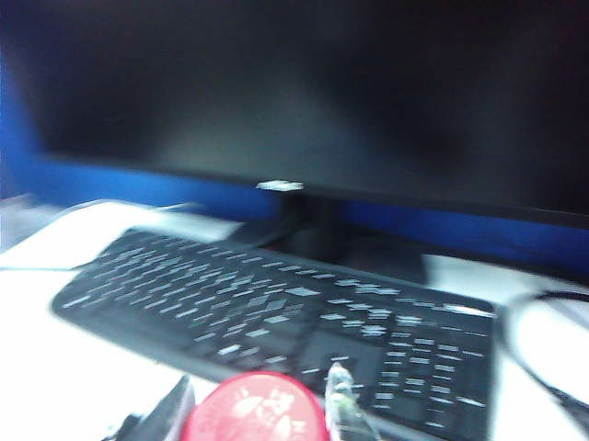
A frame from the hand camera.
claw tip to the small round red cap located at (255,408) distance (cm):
1
